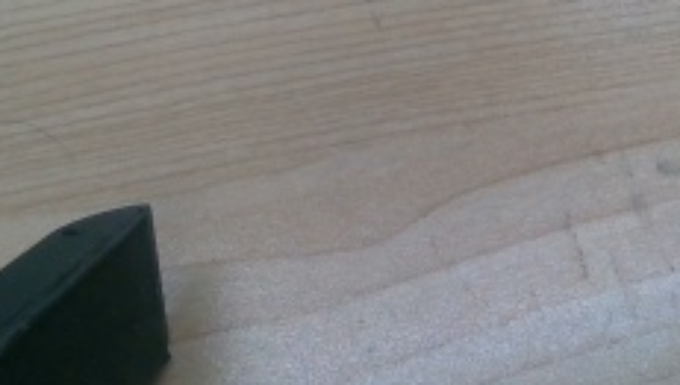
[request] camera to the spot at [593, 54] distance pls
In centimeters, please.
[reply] 11.6 cm
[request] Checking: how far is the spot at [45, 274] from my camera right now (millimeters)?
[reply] 70 mm
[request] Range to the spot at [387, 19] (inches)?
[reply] 4.9 in
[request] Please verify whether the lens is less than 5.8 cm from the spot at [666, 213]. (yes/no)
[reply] No
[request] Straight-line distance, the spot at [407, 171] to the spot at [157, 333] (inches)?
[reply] 1.9 in
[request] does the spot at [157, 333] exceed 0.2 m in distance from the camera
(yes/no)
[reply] No
